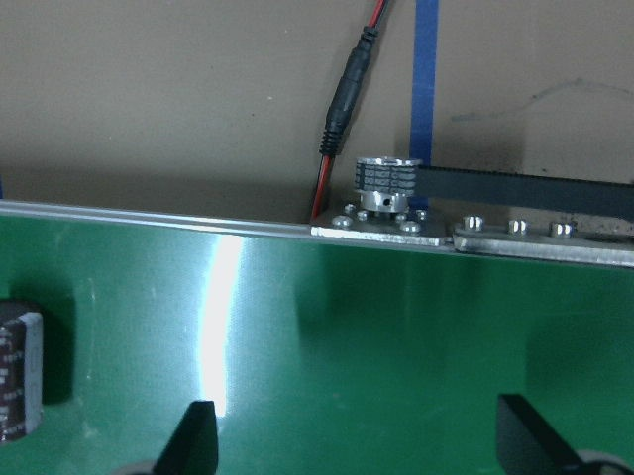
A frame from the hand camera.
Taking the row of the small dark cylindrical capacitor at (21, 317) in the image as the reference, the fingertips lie below it.
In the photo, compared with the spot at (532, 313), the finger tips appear lower.
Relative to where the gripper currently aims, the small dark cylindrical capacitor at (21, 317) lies 12.8 cm to the left and 2.6 cm up.
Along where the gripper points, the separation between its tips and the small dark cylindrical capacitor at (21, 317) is 2.0 cm.
